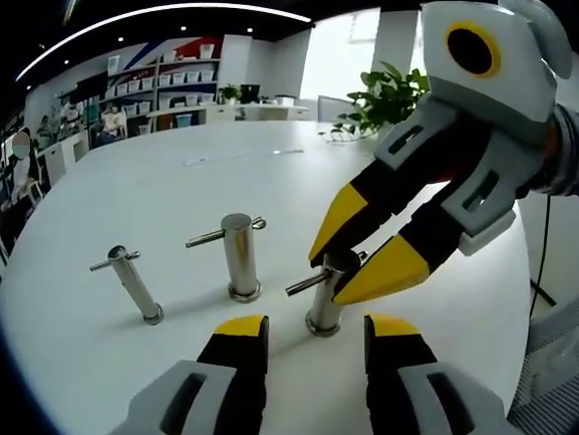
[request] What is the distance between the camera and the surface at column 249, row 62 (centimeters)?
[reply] 434.6 cm
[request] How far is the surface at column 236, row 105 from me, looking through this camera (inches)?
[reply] 102.3 in
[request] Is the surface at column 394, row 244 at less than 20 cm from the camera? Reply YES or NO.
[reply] YES
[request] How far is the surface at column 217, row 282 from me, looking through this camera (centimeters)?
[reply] 16.3 cm
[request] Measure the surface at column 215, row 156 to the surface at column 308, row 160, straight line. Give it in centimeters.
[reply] 21.3 cm
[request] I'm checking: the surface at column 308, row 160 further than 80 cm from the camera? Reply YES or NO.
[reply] NO
